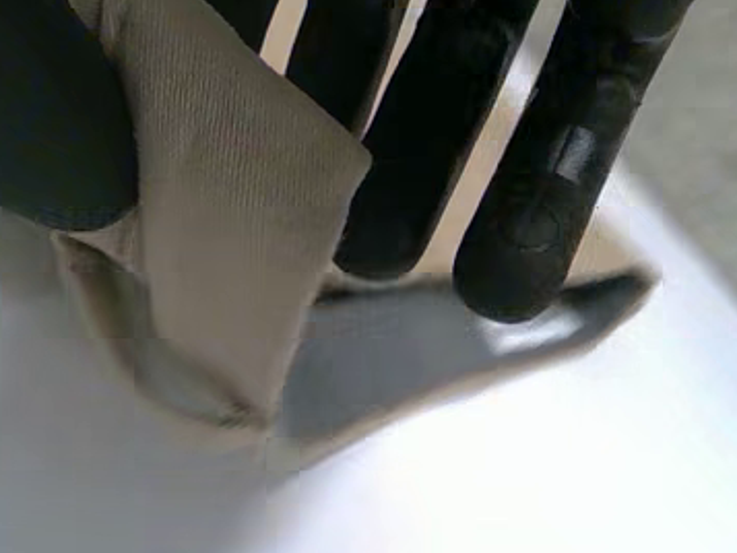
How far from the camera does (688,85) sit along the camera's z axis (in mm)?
654

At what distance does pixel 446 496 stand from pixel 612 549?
0.081 m

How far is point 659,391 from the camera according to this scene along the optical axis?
42.6 cm

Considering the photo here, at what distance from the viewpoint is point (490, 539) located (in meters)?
0.256

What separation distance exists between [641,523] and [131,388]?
22.0 cm

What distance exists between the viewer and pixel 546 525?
280 millimetres

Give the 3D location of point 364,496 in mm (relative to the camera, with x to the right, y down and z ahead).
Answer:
(-2, 62, 229)

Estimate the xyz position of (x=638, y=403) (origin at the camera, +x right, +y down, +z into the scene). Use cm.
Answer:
(12.5, 6.0, 39.8)

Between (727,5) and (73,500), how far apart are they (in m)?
0.615

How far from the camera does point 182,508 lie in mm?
185

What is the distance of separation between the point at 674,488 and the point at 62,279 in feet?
0.925

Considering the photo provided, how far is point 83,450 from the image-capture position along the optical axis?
0.176 metres

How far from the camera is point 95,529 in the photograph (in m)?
0.167

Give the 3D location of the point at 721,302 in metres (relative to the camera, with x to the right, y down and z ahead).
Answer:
(0.254, 0.019, 0.628)

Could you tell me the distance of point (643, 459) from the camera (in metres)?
0.362

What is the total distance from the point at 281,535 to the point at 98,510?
50 millimetres

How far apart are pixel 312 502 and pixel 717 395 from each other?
33.8cm

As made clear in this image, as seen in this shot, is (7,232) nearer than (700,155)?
Yes

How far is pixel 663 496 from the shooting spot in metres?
0.354

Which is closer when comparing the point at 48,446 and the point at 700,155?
the point at 48,446
